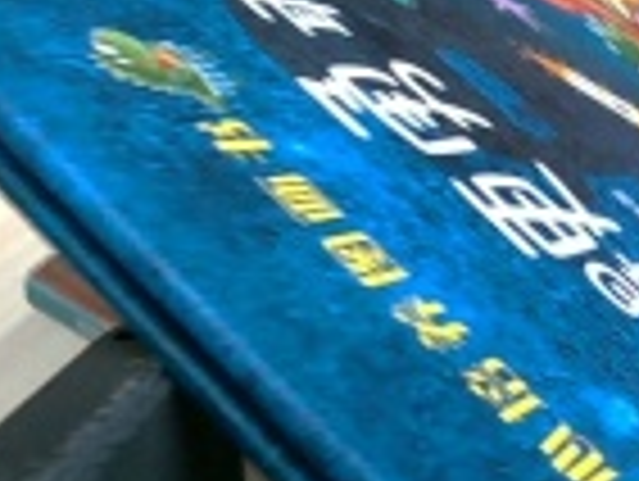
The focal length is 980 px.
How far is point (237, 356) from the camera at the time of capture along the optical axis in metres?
0.077

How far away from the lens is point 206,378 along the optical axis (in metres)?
0.079

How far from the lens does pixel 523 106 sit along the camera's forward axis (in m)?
0.189

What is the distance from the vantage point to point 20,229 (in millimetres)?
305

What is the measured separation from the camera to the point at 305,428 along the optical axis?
0.242 feet
